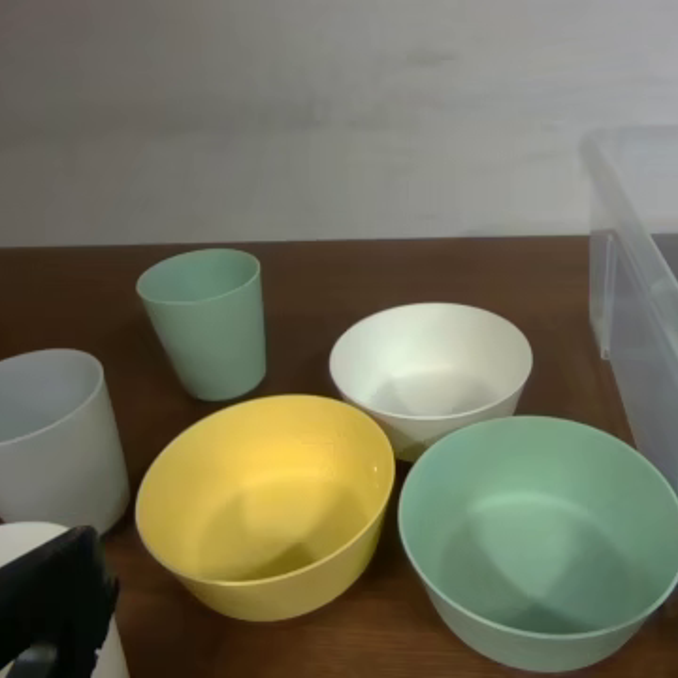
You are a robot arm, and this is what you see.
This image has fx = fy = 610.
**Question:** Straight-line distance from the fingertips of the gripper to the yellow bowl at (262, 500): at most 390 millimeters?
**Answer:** yes

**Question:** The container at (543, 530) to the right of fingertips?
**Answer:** yes

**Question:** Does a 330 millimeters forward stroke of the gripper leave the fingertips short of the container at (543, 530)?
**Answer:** no

